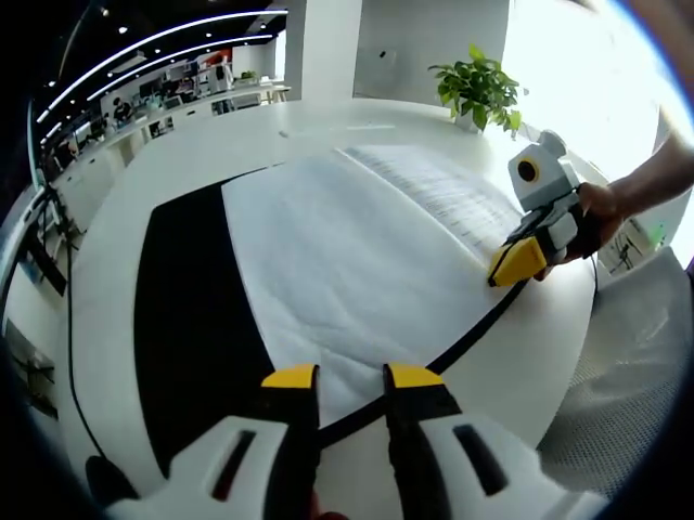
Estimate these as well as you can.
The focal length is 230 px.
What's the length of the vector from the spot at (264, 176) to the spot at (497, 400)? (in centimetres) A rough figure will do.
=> 34 centimetres.
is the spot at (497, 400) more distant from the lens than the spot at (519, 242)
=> Nope.
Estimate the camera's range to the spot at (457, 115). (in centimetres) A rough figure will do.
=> 69 centimetres.
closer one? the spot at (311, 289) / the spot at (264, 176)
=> The spot at (311, 289).
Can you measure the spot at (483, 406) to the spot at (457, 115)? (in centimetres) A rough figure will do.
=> 94 centimetres.
